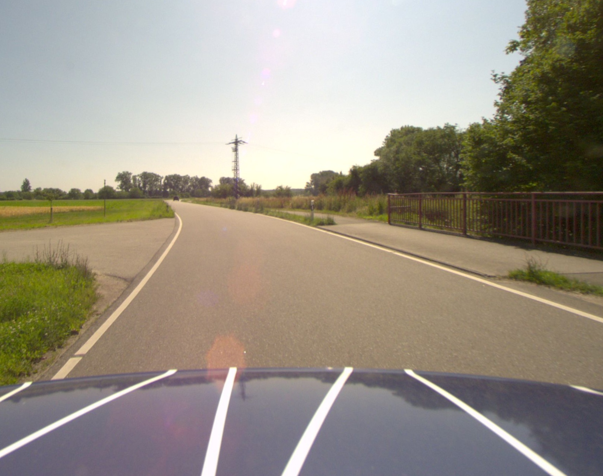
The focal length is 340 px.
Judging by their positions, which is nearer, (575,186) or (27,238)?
(575,186)

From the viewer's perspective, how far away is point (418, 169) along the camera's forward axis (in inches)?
2520

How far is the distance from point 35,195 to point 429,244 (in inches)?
1006

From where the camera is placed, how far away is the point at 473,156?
1165 cm

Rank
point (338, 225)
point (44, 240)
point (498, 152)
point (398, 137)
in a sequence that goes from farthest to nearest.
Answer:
point (398, 137) → point (338, 225) → point (44, 240) → point (498, 152)

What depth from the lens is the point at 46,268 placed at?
6496 millimetres

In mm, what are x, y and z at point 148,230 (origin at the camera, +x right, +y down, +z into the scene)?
(-7365, -298, 15392)

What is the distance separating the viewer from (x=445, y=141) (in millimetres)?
61540

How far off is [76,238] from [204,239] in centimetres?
580

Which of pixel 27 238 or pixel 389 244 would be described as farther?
pixel 27 238

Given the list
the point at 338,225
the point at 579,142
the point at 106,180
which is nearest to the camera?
the point at 579,142

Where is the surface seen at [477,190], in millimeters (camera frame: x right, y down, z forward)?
(5062, -1487, 11382)

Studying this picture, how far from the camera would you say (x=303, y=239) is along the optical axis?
38.7ft

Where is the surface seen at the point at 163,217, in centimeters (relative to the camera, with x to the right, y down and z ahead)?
(-984, -140, 2292)

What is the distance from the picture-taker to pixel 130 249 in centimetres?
1013

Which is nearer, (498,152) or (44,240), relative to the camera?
(498,152)

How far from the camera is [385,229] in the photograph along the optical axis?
45.4 ft

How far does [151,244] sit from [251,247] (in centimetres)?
370

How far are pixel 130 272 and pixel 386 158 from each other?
6541 centimetres

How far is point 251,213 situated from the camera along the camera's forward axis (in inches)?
1090

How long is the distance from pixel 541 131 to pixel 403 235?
4522 millimetres

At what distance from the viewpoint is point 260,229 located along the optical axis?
48.4ft

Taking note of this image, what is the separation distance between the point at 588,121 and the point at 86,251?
13335 millimetres
